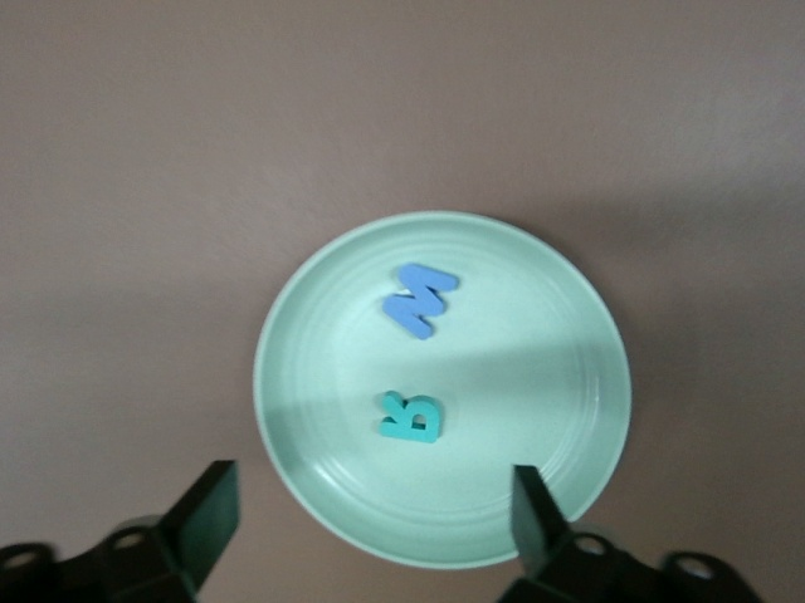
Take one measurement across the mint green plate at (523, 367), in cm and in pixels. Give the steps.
Real span ≈ 19.7 cm
Edges: (286, 482), (595, 294)
Span in the image = √((595 − 286)² + (482 − 294)²) = 362 px
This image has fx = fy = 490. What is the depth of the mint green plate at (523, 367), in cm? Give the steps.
Depth = focal length × real span ÷ span in the image = 490 × 19.7 ÷ 362 = 26.7 cm
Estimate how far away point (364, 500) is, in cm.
29.1
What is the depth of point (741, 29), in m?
0.235
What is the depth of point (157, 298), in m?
0.297
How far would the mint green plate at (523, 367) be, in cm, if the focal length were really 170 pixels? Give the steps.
Depth = focal length × real span ÷ span in the image = 170 × 19.7 ÷ 362 = 9.3 cm
